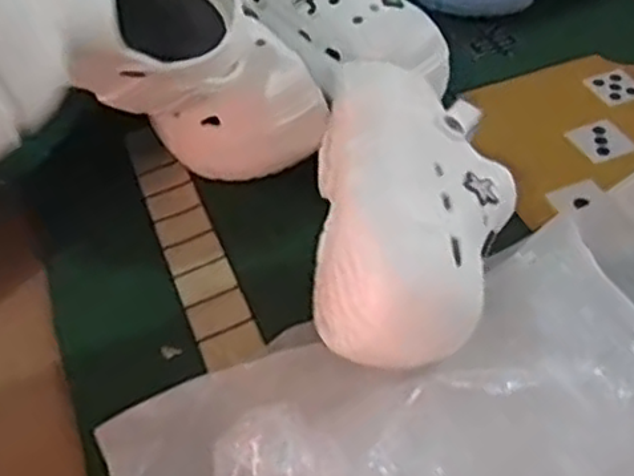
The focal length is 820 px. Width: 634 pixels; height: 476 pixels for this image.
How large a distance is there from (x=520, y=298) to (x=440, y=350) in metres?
0.084

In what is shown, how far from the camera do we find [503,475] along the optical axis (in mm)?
409

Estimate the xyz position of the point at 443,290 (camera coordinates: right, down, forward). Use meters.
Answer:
(0.067, 0.027, 0.435)

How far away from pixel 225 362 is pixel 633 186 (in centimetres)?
30.1

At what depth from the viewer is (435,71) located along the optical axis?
673mm

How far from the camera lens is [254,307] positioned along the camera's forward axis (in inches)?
22.21

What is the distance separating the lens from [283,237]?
592 mm

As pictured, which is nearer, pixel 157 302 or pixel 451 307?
pixel 451 307

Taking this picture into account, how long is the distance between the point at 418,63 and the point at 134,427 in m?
0.361

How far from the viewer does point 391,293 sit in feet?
1.444

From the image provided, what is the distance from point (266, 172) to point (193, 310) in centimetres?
12.4

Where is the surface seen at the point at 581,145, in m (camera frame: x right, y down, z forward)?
(0.219, -0.076, 0.662)

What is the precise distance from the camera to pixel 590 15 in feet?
2.719

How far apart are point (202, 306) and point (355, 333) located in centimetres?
15.1

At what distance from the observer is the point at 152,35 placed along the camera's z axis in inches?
20.05

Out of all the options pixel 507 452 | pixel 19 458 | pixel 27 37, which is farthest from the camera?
pixel 19 458

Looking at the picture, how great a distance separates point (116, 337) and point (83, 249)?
3.87 inches

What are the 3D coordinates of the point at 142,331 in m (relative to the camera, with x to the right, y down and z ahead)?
(-0.113, 0.060, 0.564)

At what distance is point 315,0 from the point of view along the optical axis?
25.99 inches

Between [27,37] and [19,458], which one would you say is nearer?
[27,37]

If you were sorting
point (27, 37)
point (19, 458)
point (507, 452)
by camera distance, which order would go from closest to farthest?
point (27, 37)
point (507, 452)
point (19, 458)

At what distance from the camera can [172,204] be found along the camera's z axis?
65.2 cm
